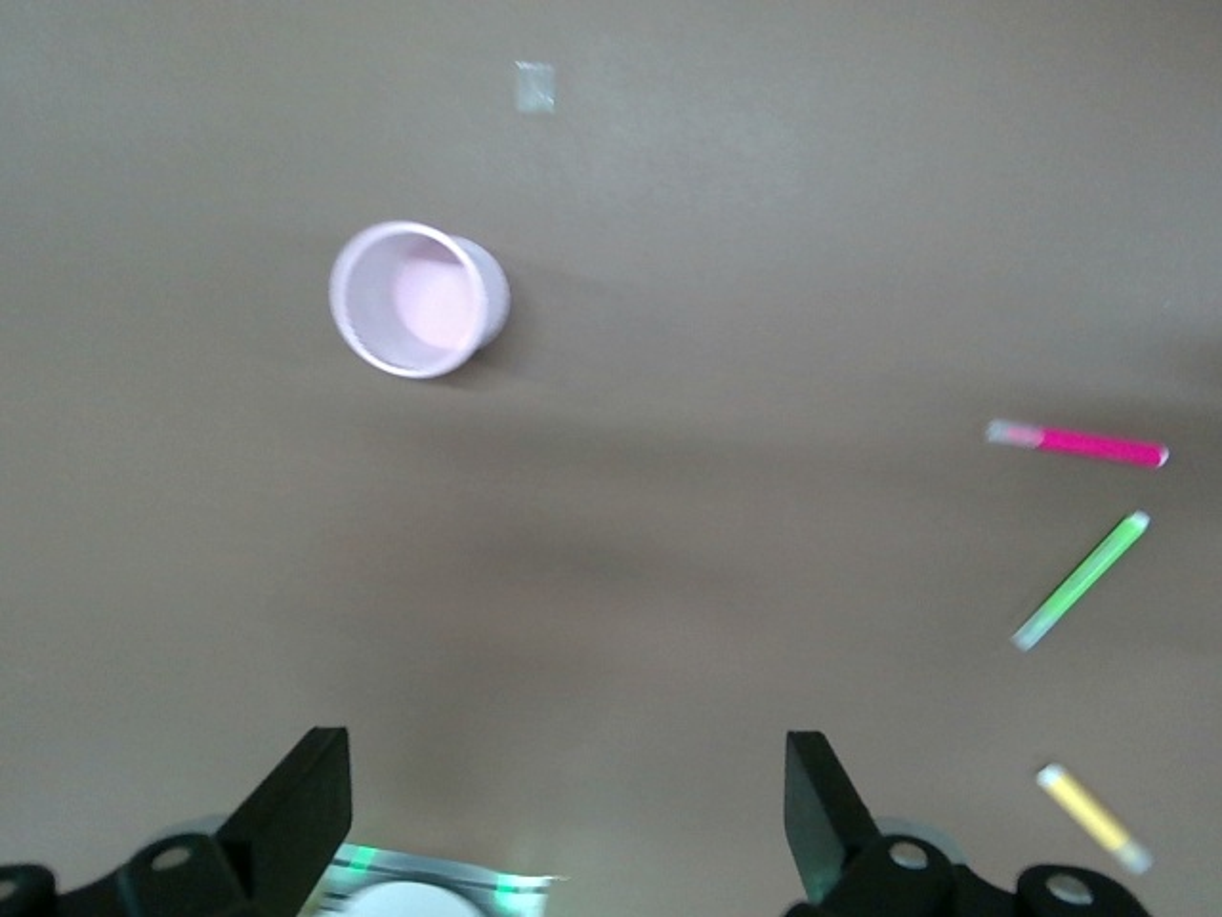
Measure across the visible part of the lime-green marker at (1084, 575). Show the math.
Physical size ~ 13.7 cm
Opposite edges: (1016, 646), (1144, 515)
Size in pixels = sqrt((1144 - 1016)**2 + (646 - 515)**2) = 183 px
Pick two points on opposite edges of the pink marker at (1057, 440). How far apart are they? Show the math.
Physical size ~ 13.6 cm
Opposite edges: (988, 430), (1167, 457)
Size in pixels = sqrt((1167 - 988)**2 + (457 - 430)**2) = 181 px
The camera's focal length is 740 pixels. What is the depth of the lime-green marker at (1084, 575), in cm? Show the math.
Depth = focal length * physical size / size in pixels = 740 * 13.7 / 183 = 55.4 cm
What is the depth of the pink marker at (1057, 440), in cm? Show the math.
Depth = focal length * physical size / size in pixels = 740 * 13.6 / 181 = 55.6 cm
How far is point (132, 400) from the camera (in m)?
0.563
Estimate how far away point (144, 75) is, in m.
0.502
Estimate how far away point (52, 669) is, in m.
0.629
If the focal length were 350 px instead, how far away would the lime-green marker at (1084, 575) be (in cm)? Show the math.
Depth = focal length * physical size / size in pixels = 350 * 13.7 / 183 = 26.2 cm
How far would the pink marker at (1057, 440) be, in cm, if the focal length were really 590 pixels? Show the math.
Depth = focal length * physical size / size in pixels = 590 * 13.6 / 181 = 44.3 cm
